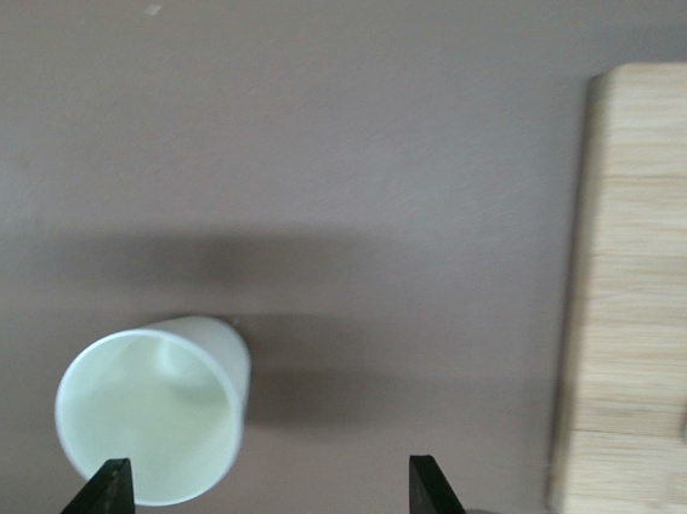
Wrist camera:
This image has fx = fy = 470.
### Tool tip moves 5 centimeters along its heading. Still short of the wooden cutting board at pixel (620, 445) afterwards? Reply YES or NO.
YES.

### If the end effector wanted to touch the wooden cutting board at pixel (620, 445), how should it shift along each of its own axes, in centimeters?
right 18.1 / down 3.1 / forward 7.8

